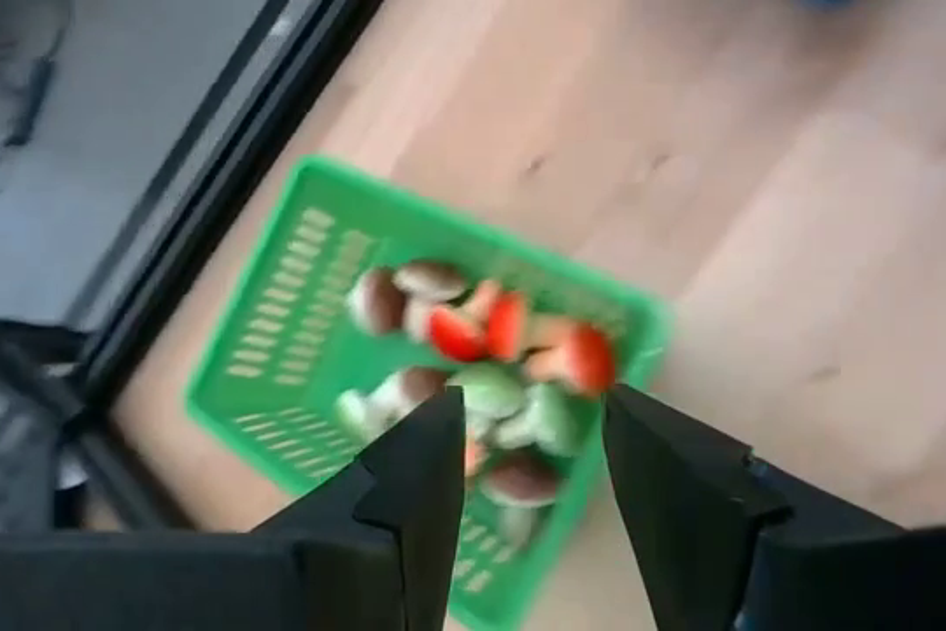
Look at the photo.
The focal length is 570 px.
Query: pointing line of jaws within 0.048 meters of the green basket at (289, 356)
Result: No
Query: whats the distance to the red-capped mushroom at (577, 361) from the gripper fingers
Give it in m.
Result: ~0.098 meters
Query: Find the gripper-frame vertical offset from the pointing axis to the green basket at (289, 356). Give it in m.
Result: Down: 0.044 meters
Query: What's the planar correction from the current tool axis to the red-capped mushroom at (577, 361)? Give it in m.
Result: Right: 0.025 meters / down: 0.028 meters
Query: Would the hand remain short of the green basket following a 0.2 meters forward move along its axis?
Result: No
